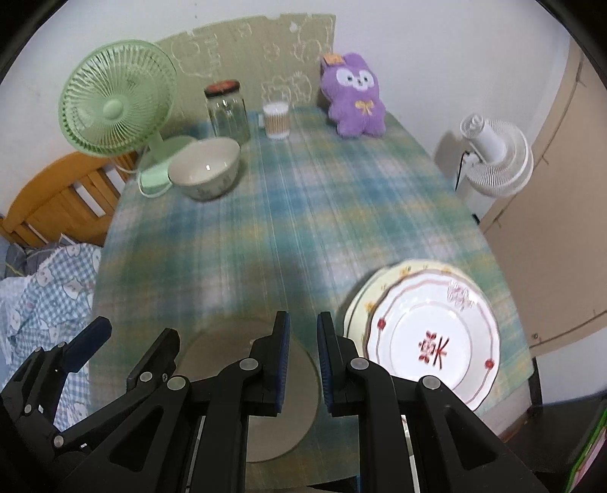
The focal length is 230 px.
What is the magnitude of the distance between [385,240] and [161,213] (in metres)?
0.382

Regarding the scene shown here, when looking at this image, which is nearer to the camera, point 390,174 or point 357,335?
point 357,335

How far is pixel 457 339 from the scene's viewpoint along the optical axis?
0.736 feet

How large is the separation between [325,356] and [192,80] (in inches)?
23.74

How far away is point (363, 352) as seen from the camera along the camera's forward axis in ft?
0.692

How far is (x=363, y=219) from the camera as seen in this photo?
34.5 centimetres

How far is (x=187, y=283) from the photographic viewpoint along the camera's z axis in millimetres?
296

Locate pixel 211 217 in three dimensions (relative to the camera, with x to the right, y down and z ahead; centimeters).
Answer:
(-14.5, -6.8, 35.2)

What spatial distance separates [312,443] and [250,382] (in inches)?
8.21

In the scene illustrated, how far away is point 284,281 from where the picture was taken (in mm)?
297

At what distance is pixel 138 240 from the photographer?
33.4 cm

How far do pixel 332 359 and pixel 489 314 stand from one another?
255 millimetres

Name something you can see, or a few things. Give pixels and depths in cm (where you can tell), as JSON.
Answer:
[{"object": "stacked plates", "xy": [436, 334], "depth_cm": 23.2}, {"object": "white fan", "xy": [493, 155]}, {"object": "tabletop", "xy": [341, 212], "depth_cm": 35.1}]

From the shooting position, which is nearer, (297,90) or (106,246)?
(106,246)

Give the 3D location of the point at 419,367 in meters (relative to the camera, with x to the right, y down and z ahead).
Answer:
(0.129, 0.119, 0.214)

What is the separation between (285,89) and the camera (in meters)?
0.464

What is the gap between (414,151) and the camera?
44.2cm

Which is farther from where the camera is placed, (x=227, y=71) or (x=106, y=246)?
(x=227, y=71)
